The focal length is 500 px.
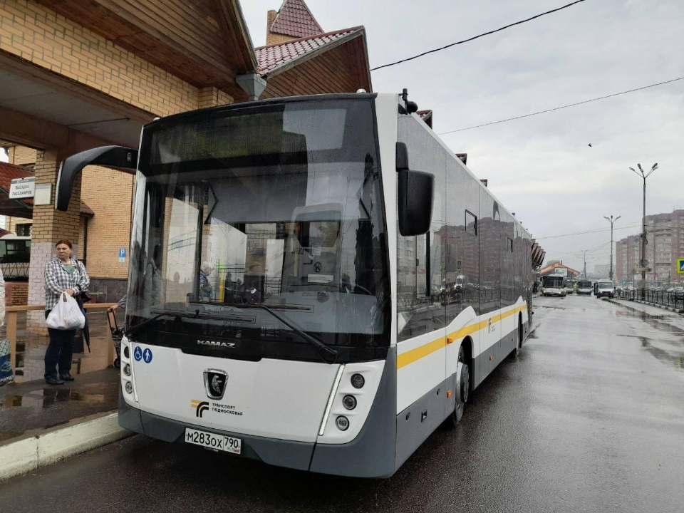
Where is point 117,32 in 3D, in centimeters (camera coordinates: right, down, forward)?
(-318, -318, 705)

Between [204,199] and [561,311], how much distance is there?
28.9 meters

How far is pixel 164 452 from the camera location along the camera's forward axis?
4.45m

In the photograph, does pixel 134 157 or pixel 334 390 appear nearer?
pixel 334 390

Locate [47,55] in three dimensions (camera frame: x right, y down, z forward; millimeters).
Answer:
(-3682, -2516, 6207)

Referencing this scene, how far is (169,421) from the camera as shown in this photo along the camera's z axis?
11.8 feet

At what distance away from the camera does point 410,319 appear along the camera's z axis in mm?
3535

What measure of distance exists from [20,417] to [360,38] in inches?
451

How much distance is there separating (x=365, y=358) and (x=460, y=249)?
2539mm

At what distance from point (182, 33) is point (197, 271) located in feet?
18.9

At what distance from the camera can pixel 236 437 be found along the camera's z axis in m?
3.32

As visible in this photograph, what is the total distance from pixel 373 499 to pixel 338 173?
2351 mm

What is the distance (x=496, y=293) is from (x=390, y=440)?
15.1ft

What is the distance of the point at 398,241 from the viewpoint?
333 centimetres

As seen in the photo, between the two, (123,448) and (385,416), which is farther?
(123,448)

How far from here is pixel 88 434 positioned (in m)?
4.48

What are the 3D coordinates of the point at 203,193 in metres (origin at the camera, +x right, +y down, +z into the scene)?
(-1.02, -0.46, 3.66)

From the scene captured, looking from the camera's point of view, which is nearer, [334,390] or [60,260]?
[334,390]

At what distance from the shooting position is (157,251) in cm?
381

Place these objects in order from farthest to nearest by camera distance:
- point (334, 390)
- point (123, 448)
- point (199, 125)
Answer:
point (123, 448), point (199, 125), point (334, 390)

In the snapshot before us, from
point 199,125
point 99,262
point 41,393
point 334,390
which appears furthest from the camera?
point 99,262

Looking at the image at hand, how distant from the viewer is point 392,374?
125 inches

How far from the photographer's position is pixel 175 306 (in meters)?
3.63
